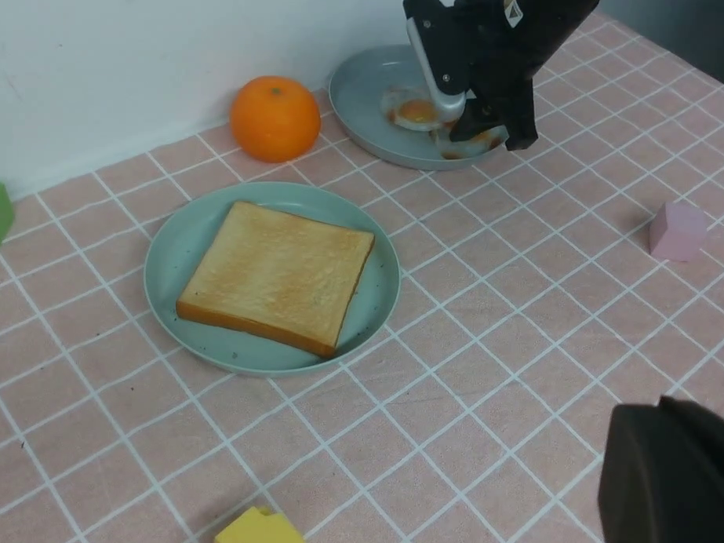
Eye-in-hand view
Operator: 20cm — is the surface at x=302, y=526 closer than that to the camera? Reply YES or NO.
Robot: NO
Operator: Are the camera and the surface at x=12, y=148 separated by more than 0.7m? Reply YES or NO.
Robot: NO
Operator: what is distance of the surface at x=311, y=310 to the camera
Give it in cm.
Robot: around 49.7cm
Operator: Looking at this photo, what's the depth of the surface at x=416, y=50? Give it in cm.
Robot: around 55.2cm
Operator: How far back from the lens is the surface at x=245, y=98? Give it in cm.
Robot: around 62.6cm
